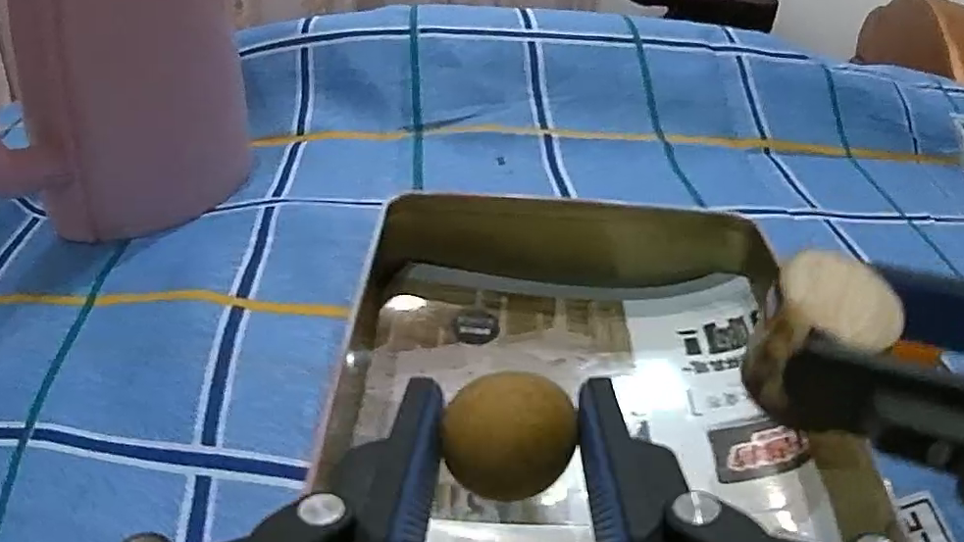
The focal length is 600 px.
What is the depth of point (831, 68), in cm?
40.7
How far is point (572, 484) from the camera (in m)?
0.177
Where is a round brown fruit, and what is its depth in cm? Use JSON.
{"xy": [510, 435], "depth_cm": 10.4}
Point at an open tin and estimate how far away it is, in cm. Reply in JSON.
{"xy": [572, 223], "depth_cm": 23.5}
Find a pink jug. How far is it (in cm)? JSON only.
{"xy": [109, 16], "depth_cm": 21.2}
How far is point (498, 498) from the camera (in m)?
0.107
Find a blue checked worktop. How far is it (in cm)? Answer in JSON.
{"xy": [625, 85], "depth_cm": 38.7}
